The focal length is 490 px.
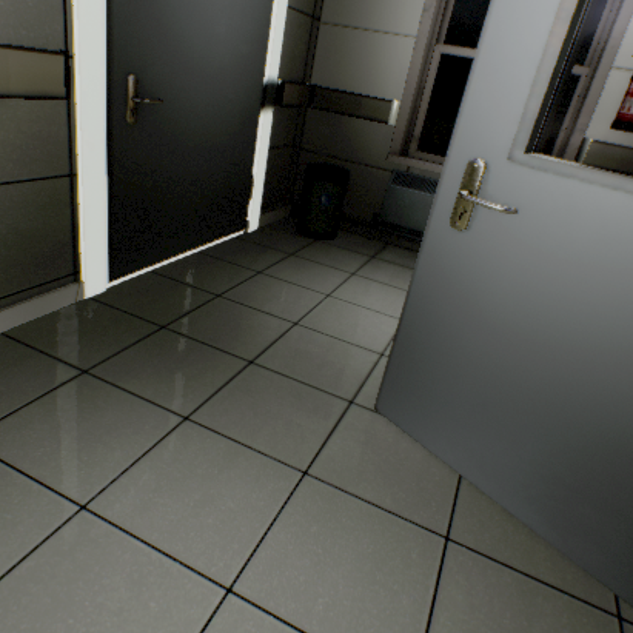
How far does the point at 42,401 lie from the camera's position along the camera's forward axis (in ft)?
5.87

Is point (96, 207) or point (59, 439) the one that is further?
point (96, 207)

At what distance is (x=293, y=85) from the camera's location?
151 inches

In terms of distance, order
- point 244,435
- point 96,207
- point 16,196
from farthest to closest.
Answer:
point 96,207, point 16,196, point 244,435

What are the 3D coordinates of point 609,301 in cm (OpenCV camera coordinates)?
(79, -4, 135)

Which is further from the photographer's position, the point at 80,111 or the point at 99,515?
the point at 80,111

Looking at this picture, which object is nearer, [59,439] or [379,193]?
[59,439]

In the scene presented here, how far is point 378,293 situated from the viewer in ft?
10.9

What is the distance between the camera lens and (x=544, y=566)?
1.56m

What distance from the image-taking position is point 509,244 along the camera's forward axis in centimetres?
153

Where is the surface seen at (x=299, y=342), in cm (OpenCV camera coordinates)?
(-9, 13, 253)

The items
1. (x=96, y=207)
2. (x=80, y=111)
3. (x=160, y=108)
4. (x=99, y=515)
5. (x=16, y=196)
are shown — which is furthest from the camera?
(x=160, y=108)

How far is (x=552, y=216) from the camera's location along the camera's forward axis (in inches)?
56.0

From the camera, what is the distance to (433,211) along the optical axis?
1706mm

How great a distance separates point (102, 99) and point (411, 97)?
2541 mm

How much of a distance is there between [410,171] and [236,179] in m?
1.50

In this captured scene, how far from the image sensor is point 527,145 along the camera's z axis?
1.43 metres

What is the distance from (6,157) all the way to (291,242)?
7.54 ft

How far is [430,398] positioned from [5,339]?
179cm

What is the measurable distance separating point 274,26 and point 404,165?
1.47 metres

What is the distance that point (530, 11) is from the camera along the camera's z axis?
4.50 ft

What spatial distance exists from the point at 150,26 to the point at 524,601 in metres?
2.78

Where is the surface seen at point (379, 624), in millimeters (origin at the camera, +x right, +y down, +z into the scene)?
(162, 800, 1291)
